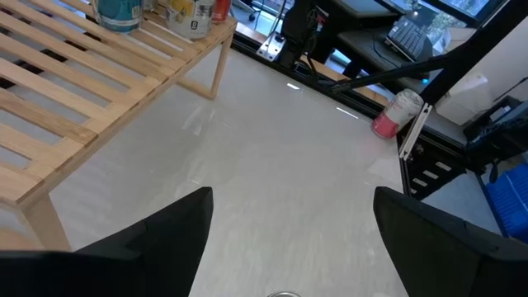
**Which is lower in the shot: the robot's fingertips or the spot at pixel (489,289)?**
the spot at pixel (489,289)

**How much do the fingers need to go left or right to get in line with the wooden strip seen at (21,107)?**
199mm left

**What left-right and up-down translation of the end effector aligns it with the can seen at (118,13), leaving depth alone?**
167mm left and 97mm up

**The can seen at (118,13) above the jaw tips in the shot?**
yes

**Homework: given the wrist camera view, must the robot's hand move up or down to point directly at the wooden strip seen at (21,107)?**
up

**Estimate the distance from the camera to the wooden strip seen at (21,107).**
about 203mm

